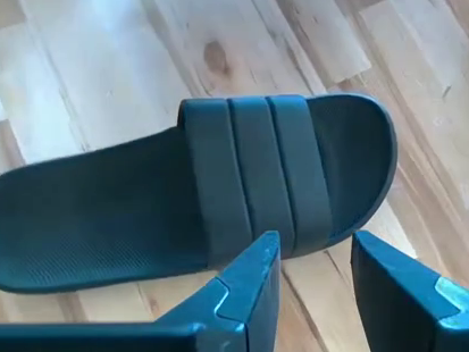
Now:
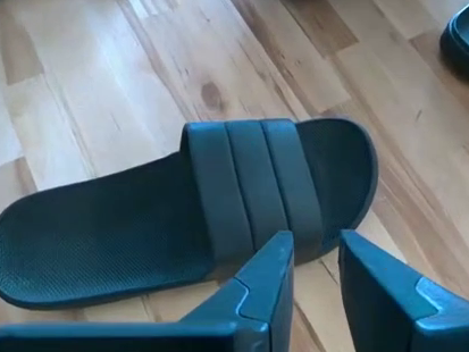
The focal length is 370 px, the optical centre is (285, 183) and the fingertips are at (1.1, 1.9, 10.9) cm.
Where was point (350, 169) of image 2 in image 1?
[365, 156]
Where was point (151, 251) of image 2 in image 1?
[144, 237]
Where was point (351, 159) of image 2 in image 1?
[367, 145]
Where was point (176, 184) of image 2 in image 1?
[173, 163]
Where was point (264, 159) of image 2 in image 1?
[269, 144]
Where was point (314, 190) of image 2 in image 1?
[323, 178]
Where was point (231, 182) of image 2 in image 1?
[231, 169]
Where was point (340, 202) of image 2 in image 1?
[351, 193]
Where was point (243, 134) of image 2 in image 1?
[248, 114]
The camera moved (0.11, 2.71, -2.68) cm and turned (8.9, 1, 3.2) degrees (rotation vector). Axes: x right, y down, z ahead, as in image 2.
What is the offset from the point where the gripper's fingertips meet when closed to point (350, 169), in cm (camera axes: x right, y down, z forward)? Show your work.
Same point in image 1: (365, 156)
Lens distortion: small
Without the rotation = (365, 156) rotated by (-8.9, -1, -3.2) degrees = (358, 209)
Shift in y = 209 − 169 = 40 px
Pixels from centre = 209 − 183 = 26 px
Depth = (focal length × move down − pixels from centre × move ahead) / shift = (370 × 2.71 − 26 × (-2.68)) / 40 = (1002.7 − (-69.68)) / 40 = 1072.38 / 40 = 26.8 cm
Right of the camera = (x − centre x) × depth / focal length = (350 − 285) × 26.8 / 370 = 4.7 cm
Down from the camera = (y − centre y) × depth / focal length = (169 − 183) × 26.8 / 370 = -1.0 cm
From the fingertips = (right, down, depth) − fingertips = (4.7, -1.0, 26.8) − (1.1, 1.9, 10.9) = (3.6, -2.9, 15.9) cm
Between the fingers? no
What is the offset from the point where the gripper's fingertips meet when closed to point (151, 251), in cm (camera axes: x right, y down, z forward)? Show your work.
Same point in image 1: (144, 237)
Lens distortion: small
Without the rotation = (144, 237) rotated by (-8.9, -1, -3.2) degrees = (136, 307)
Shift in y = 307 − 251 = 56 px
Pixels from centre = 307 − 183 = 124 px
Depth = (focal length × move down − pixels from centre × move ahead) / shift = (370 × 2.71 − 124 × (-2.68)) / 56 = (1002.7 − (-332.32)) / 56 = 1335.02 / 56 = 23.8 cm
Right of the camera = (x − centre x) × depth / focal length = (151 − 285) × 23.8 / 370 = -8.6 cm
Down from the camera = (y − centre y) × depth / focal length = (251 − 183) × 23.8 / 370 = 4.4 cm
From the fingertips = (right, down, depth) − fingertips = (-8.6, 4.4, 23.8) − (1.1, 1.9, 10.9) = (-9.7, 2.5, 12.9) cm
Between the fingers? no
